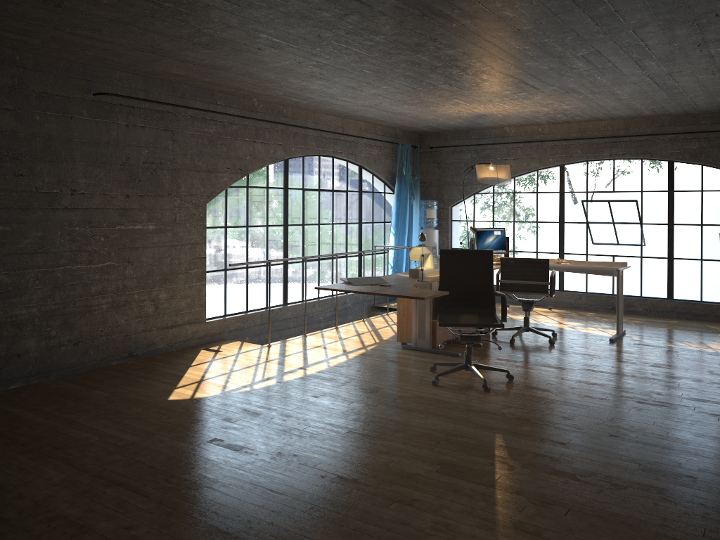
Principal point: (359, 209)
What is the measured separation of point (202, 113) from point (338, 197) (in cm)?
3404

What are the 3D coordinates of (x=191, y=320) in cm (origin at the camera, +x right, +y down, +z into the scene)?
(-163, 108, 600)

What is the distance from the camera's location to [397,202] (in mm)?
8991

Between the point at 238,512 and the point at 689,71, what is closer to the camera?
the point at 238,512

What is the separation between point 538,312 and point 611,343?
1.85 meters

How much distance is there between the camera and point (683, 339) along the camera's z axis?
6418 mm

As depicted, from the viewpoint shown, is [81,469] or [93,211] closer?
[81,469]

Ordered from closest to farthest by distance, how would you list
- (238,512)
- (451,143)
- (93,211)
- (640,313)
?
(238,512) → (93,211) → (640,313) → (451,143)

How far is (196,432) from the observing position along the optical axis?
3723mm

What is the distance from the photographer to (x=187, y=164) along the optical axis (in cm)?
594

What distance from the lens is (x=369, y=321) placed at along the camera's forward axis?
24.2ft

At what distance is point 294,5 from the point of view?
3590 mm

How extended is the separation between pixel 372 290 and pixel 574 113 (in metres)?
4.27

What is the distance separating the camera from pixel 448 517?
2710 mm

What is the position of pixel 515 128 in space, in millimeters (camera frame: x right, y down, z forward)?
(2220, -1160, 8847)

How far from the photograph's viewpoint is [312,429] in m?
3.77

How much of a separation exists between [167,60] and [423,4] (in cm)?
236

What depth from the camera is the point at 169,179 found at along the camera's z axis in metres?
5.78

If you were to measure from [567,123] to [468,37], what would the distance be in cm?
469

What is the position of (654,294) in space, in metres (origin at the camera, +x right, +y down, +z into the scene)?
(8.53, 2.45, 17.99)

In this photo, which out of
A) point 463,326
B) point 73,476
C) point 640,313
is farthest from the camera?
point 640,313

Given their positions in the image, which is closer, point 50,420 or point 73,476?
point 73,476

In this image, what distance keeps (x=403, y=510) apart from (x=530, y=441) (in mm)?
1153
